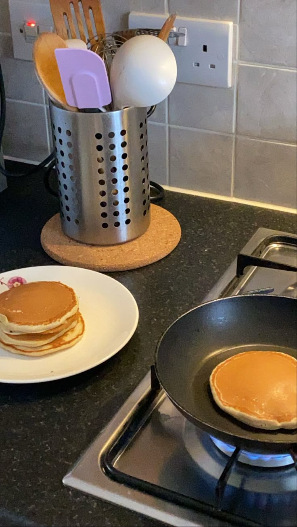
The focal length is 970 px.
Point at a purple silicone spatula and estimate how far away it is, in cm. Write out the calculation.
Position in the image: (83, 78)
Opposite edges: (65, 48), (101, 107)
Apparent size = sqrt((101 - 65)**2 + (107 - 48)**2) = 69 px
Physical size ~ 8.3 cm
Distance from the camera = focal length * physical size / apparent size = 970 * 8.3 / 69 = 116.7 cm
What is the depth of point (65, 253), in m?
1.320
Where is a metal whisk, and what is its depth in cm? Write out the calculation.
Position in the image: (106, 47)
Opposite edges: (108, 76), (110, 33)
Apparent size = sqrt((110 - 108)**2 + (76 - 33)**2) = 43 px
Physical size ~ 5.6 cm
Distance from the camera = focal length * physical size / apparent size = 970 * 5.6 / 43 = 126.3 cm
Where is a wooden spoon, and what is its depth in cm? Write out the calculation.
Position in the image: (50, 67)
Opposite edges: (42, 34), (58, 105)
Apparent size = sqrt((58 - 42)**2 + (105 - 34)**2) = 73 px
Physical size ~ 9.1 cm
Distance from the camera = focal length * physical size / apparent size = 970 * 9.1 / 73 = 120.9 cm
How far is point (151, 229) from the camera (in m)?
1.370
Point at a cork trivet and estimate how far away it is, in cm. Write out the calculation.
Position in the image: (114, 254)
Opposite edges: (46, 252), (180, 238)
Apparent size = sqrt((180 - 46)**2 + (252 - 238)**2) = 135 px
Physical size ~ 18.4 cm
Distance from the camera = focal length * physical size / apparent size = 970 * 18.4 / 135 = 132.2 cm
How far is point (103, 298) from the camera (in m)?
1.225
